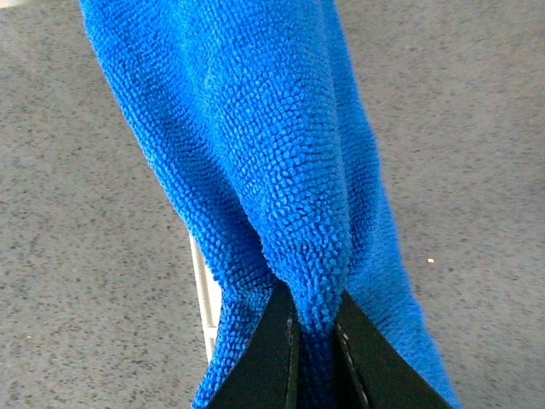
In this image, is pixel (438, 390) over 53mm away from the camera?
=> Yes
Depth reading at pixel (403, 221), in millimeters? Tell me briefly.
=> Approximately 265mm.
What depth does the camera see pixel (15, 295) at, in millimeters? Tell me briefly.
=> I'd estimate 246mm.
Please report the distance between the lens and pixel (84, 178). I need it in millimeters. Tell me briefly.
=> The depth is 268mm.
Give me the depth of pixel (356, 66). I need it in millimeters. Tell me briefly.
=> Pixel (356, 66) sits about 299mm away.
